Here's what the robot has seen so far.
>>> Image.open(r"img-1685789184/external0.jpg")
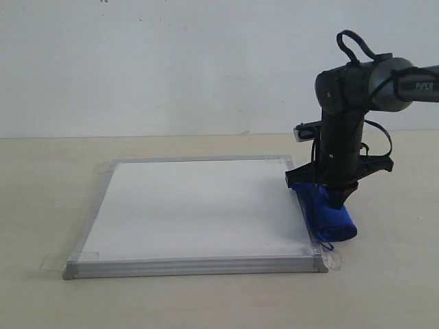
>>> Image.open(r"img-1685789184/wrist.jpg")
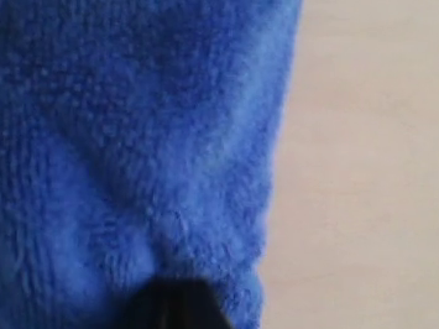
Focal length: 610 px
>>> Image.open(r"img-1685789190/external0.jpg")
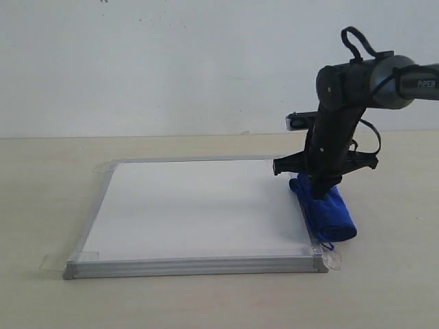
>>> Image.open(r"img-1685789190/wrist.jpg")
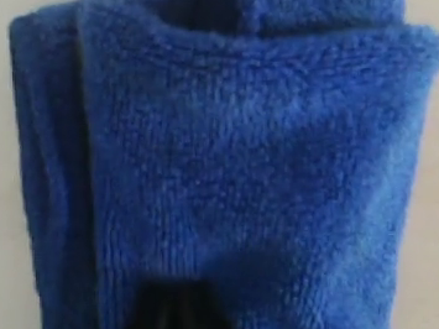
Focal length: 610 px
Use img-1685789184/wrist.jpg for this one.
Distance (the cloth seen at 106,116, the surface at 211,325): 38 millimeters
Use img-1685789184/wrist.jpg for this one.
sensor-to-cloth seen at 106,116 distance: 100 millimeters
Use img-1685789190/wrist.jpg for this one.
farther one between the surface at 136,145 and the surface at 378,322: the surface at 378,322
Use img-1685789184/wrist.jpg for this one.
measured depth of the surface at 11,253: 100 millimeters
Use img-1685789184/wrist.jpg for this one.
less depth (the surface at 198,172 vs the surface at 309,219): the surface at 198,172
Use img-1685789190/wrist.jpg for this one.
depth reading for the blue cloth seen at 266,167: 106 millimeters
